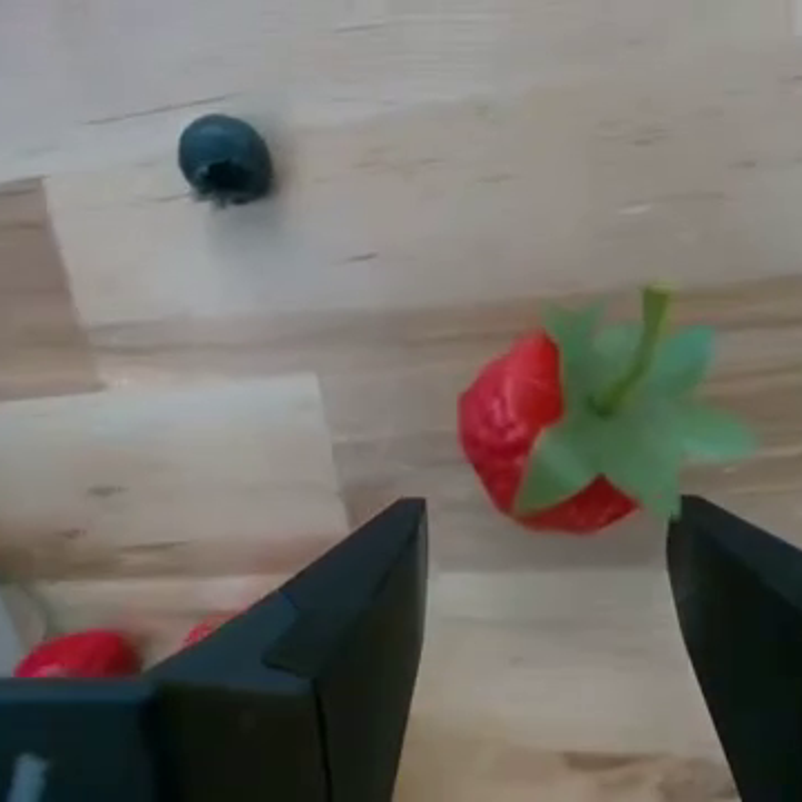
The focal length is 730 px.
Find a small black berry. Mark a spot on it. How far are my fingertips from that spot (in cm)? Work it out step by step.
Where the fingertips would meet: at (556, 527), depth ~ 10.9 cm
Small black berry: at (223, 157), depth ~ 12.1 cm
Forward = object depth - fingertip depth = 12.1 - 10.9 = 1.2 cm
Right of the fingertips ~ -5.5 cm
Down from the fingertips ~ -6.0 cm
Straight-line distance = sqrt(forward**2 + right**2 + down**2) = sqrt(1.2**2 + (-5.5)**2 + (-6.0)**2) = 8.2 cm
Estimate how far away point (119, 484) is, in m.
0.158
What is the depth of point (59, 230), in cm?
14.3
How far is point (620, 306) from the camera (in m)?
0.125
